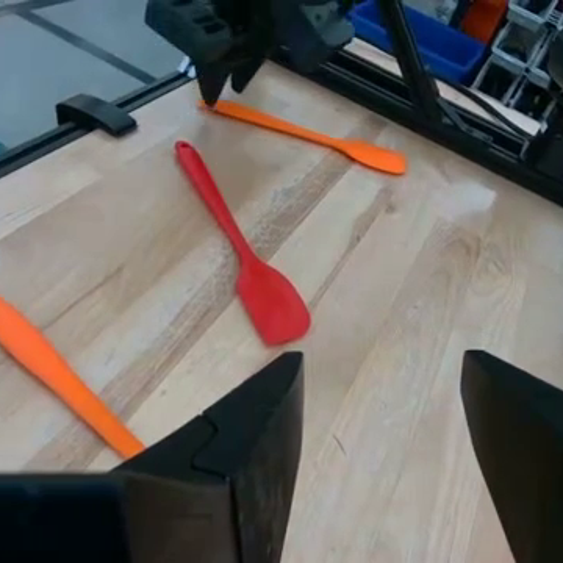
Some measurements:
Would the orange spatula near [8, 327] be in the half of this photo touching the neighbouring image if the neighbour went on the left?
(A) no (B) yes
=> (B)
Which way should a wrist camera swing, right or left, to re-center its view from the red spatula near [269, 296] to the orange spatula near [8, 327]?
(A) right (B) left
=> (B)
